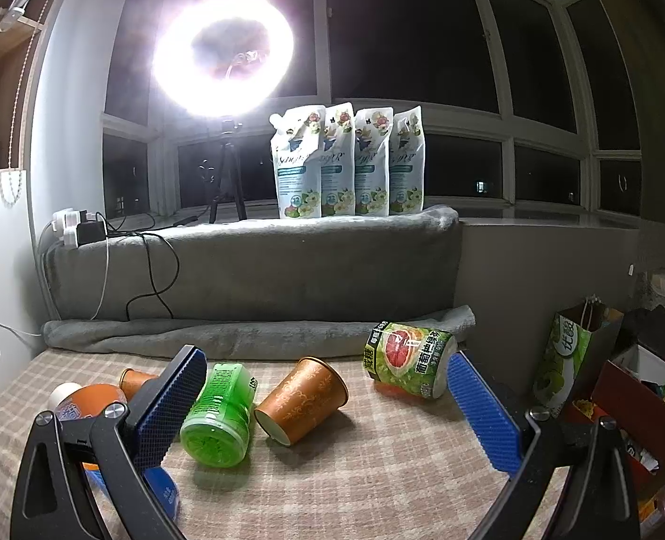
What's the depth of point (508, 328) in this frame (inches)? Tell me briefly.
19.7 inches from the camera.
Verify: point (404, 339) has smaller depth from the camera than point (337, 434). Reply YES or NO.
NO.
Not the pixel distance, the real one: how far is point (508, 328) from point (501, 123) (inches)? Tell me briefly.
Straight line: 44.5 inches.
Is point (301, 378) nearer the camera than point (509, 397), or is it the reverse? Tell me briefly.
point (509, 397)
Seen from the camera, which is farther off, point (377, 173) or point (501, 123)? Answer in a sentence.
Point (501, 123) is deeper.
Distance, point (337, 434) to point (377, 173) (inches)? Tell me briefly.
Roughly 17.5 inches.
